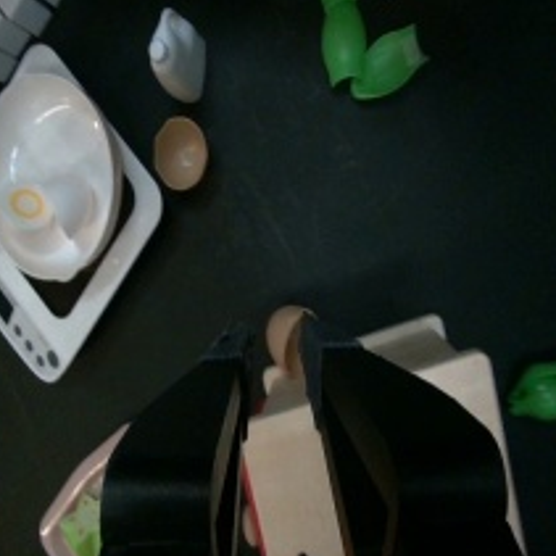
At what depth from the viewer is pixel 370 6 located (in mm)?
333

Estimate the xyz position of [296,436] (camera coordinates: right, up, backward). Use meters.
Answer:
(0.011, -0.072, -0.251)

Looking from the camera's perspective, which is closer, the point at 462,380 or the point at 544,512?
the point at 462,380

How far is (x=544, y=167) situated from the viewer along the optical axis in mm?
329

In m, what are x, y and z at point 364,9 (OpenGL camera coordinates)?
(0.069, 0.160, -0.333)

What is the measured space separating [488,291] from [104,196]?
309 mm

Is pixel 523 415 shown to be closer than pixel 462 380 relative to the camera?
No

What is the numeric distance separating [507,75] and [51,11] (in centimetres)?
37.9

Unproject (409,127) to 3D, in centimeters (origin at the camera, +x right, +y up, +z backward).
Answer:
(10.5, 9.0, -33.6)

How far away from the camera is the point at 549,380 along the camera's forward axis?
1.069ft

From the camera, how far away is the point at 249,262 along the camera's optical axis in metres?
0.35

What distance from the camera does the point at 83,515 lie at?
37.2cm

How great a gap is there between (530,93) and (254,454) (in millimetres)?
290

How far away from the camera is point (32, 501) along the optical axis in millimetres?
396

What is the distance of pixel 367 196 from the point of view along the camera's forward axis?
34.3 cm

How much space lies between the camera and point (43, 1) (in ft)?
1.12

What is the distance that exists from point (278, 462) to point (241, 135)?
0.20 metres

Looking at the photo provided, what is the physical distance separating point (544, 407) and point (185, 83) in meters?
0.33

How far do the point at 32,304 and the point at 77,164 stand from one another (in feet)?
0.35

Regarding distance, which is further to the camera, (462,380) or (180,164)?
(180,164)

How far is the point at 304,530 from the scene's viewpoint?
25.5 cm
